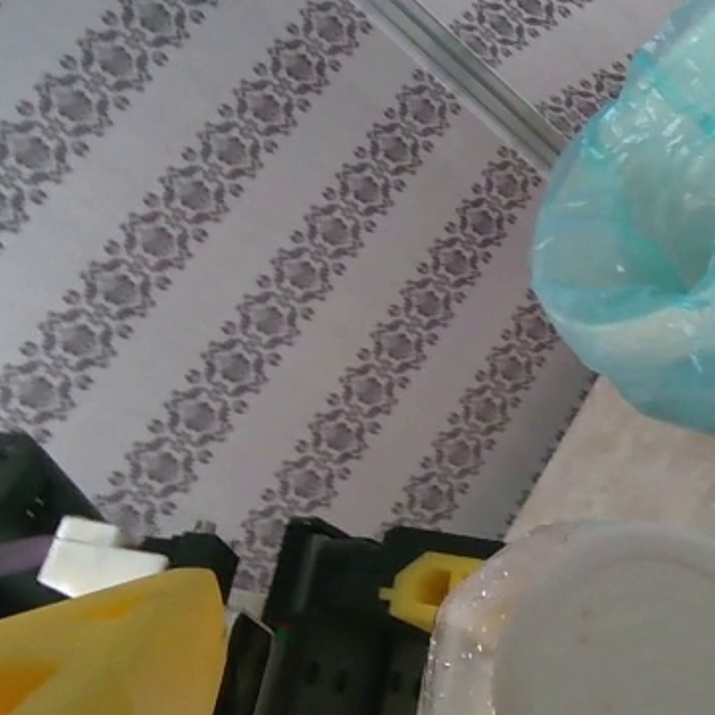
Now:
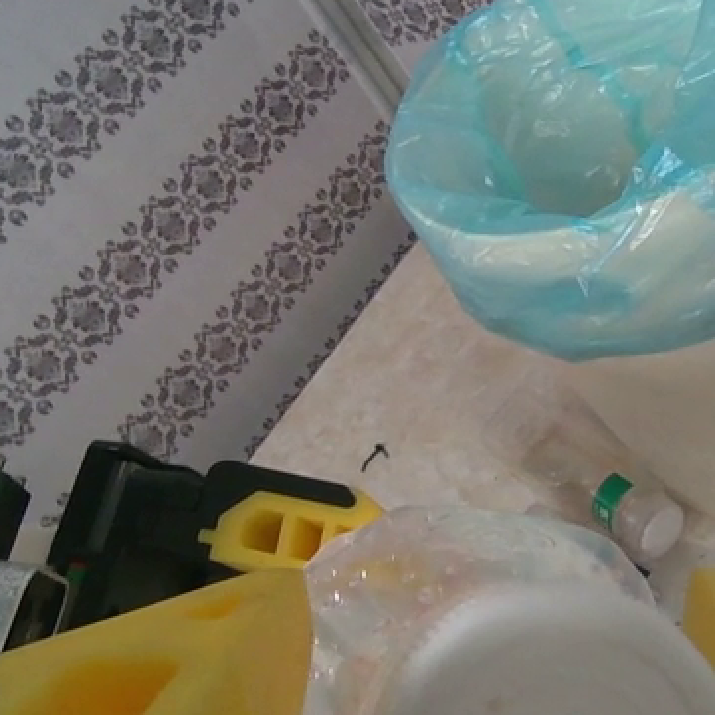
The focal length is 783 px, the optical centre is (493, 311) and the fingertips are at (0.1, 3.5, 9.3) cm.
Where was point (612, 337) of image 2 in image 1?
out of view
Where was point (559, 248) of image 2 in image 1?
[664, 329]
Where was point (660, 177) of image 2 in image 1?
out of view
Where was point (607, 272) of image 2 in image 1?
out of view
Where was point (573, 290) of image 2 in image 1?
[690, 368]
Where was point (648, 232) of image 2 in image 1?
out of view
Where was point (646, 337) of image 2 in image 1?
out of view
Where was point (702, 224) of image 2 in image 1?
out of view
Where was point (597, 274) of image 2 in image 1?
[704, 349]
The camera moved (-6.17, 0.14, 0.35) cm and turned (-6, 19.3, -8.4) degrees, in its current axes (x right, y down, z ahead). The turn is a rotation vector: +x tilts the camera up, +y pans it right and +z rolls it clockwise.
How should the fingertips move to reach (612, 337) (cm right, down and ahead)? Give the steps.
In image 1: out of view, so can't triangulate
Depth by eye ~ 33.8 cm
Right of the camera = (x - centre x) * depth / focal length = (612 - 493) * 33.8 / 783 = 5.1 cm
Down from the camera = (y - centre y) * depth / focal length = (337 - 311) * 33.8 / 783 = 1.1 cm
Offset = (right, down, depth) - fingertips = (5.1, 1.1, 33.8) - (0.1, 3.5, 9.3) = (5.0, -2.4, 24.5) cm
Between the fingers? no
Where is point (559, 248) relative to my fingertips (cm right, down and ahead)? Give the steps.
In image 1: (664, 329)
Lens distortion: small
Without the rotation = (664, 329) rotated by (6, -19.3, 8.4) degrees = (400, 252)
Shift in x = 400 - 559 = -159 px
Pixels from centre = 400 - 493 = -93 px
Depth = (focal length * move right - pixels from centre * move ahead) / shift = (783 * (-6.17) - (-93) * 0.35) / (-159) = (-4831.11 - (-32.55)) / (-159) = -4798.56 / (-159) = 30.2 cm
Right of the camera = (x - centre x) * depth / focal length = (559 - 493) * 30.2 / 783 = 2.5 cm
Down from the camera = (y - centre y) * depth / focal length = (248 - 311) * 30.2 / 783 = -2.4 cm
Offset = (right, down, depth) - fingertips = (2.5, -2.4, 30.2) - (0.1, 3.5, 9.3) = (2.4, -5.9, 20.9) cm
Between the fingers? no
